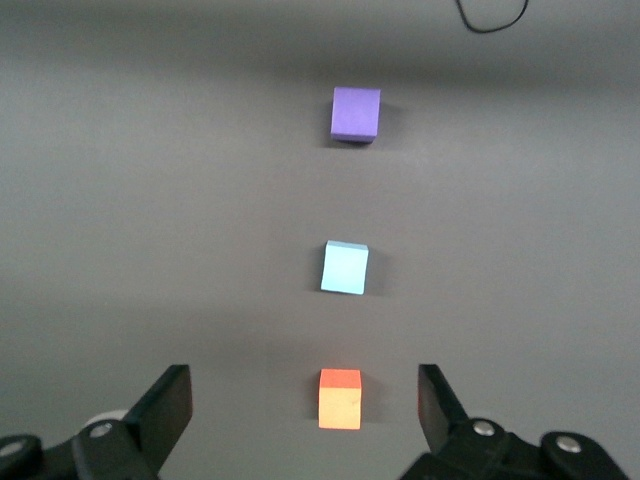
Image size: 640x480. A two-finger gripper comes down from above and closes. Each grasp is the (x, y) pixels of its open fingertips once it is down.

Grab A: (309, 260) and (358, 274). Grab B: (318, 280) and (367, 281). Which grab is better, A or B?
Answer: B

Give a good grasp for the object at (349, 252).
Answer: [[317, 263], [371, 269]]

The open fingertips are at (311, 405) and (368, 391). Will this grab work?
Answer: Yes

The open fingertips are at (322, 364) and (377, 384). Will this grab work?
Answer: No

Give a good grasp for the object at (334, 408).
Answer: [[313, 396], [366, 398]]

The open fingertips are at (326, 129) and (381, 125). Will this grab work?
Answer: Yes

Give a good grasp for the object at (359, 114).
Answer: [[325, 115], [384, 119]]

